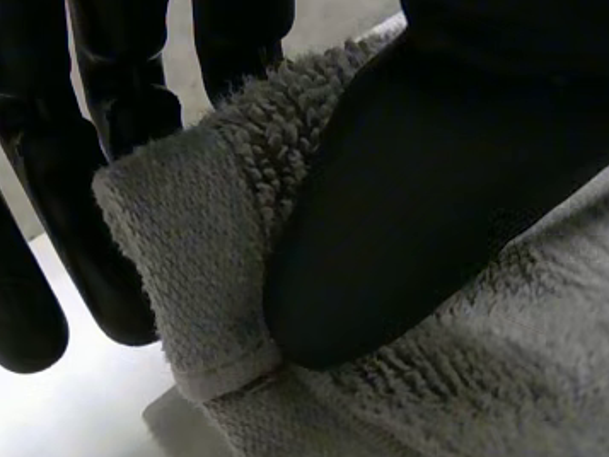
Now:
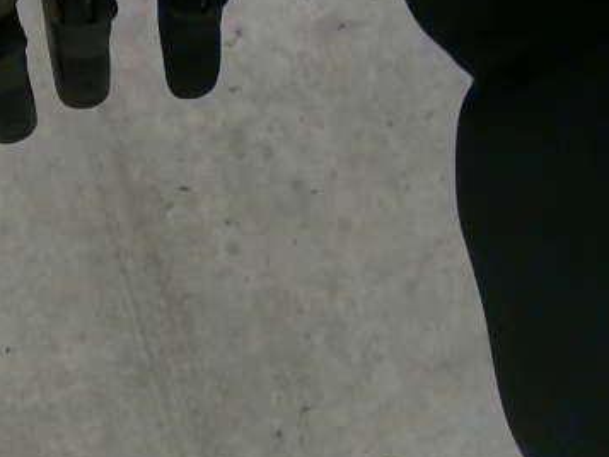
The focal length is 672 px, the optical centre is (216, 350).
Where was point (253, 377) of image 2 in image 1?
out of view
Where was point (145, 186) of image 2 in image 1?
out of view
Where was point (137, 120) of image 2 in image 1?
out of view
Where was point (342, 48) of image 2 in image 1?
out of view
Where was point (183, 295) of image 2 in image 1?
out of view
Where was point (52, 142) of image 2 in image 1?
out of view
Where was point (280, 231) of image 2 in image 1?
out of view
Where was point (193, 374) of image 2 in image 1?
out of view
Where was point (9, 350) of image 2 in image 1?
out of view
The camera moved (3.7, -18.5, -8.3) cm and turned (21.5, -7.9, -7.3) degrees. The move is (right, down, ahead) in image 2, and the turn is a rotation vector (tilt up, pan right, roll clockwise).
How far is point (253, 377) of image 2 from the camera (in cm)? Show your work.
Match in image 1: out of view, so can't triangulate
Estimated depth ≈ 68.4 cm
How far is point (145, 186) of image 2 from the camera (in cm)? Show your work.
Match in image 1: out of view, so can't triangulate
Estimated depth ≈ 66.1 cm
